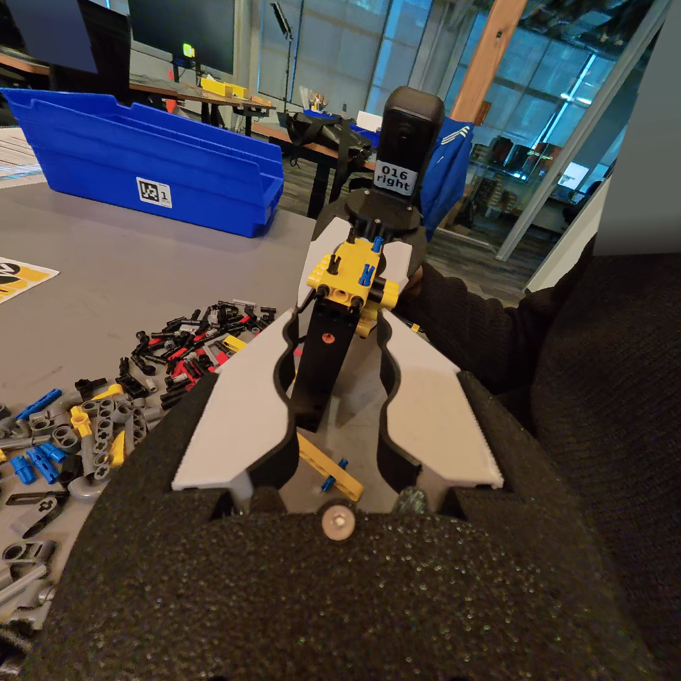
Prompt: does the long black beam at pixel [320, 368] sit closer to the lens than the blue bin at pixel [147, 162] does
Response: Yes

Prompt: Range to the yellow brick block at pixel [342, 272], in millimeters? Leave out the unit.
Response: 150

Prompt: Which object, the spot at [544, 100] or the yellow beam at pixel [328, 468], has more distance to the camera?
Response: spot at [544, 100]

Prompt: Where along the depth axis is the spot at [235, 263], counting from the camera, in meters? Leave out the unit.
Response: 0.362

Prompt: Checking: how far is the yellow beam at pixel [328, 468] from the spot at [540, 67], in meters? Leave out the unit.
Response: 6.934

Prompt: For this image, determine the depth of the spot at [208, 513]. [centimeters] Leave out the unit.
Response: 5.7

